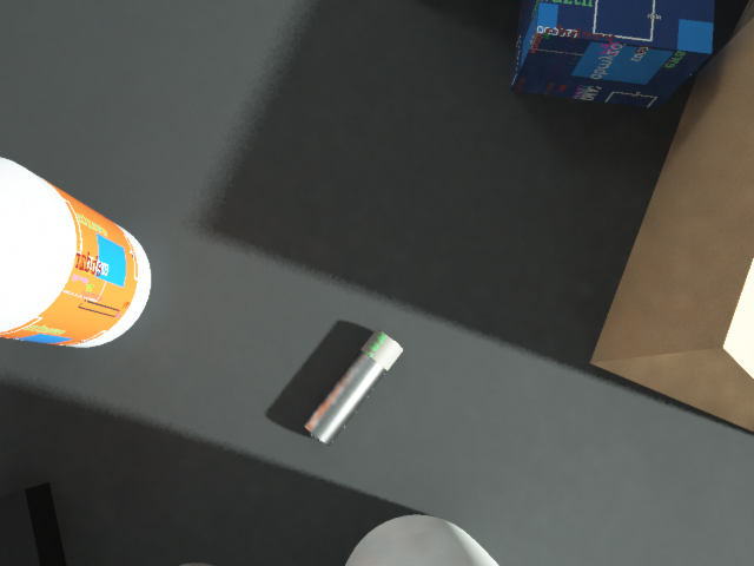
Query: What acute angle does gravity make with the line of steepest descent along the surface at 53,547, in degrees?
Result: 0
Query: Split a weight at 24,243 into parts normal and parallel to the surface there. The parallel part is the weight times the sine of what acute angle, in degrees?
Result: 57
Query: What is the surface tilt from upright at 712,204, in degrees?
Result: 0
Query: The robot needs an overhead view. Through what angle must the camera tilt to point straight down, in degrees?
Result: 9
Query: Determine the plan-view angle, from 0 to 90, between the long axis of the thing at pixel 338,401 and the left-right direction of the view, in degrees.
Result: 52
